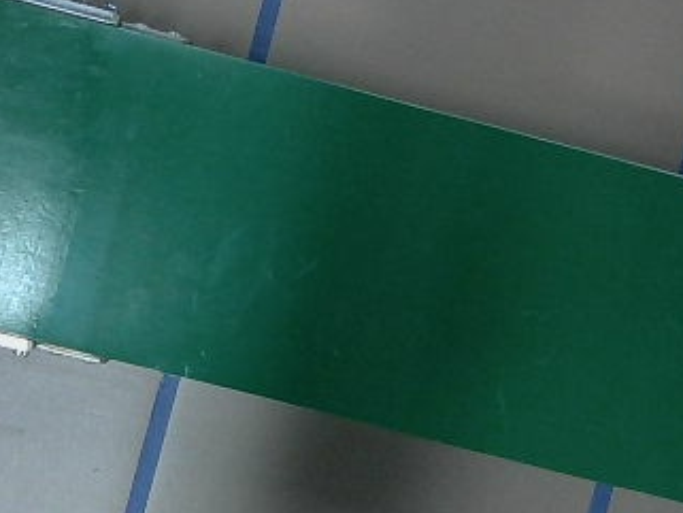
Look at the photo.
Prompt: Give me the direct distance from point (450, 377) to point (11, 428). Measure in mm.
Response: approx. 234 millimetres

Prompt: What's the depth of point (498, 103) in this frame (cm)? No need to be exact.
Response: approx. 53 centimetres

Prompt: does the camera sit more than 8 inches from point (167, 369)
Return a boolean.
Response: true

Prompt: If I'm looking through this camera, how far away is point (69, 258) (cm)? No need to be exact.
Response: approx. 45 centimetres

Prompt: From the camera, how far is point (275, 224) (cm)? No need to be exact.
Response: approx. 46 centimetres

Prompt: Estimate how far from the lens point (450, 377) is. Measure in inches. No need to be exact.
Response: approx. 18 inches

